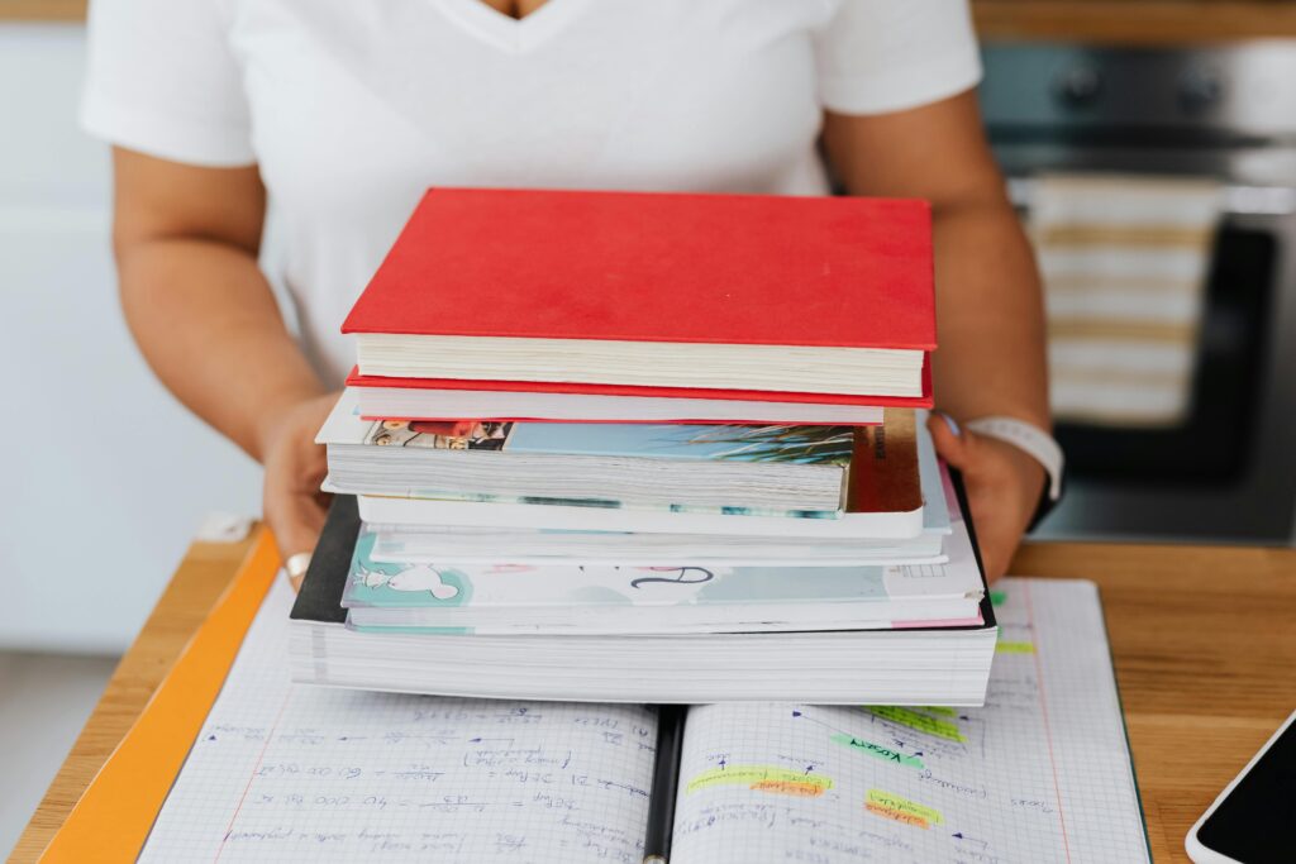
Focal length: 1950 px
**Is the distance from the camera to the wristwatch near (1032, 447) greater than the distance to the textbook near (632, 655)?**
yep

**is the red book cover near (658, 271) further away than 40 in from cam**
nope

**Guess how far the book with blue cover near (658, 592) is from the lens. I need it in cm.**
72.9 cm

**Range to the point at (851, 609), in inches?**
28.6 in

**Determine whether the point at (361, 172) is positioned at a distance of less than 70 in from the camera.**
yep

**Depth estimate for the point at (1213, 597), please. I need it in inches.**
34.2 in

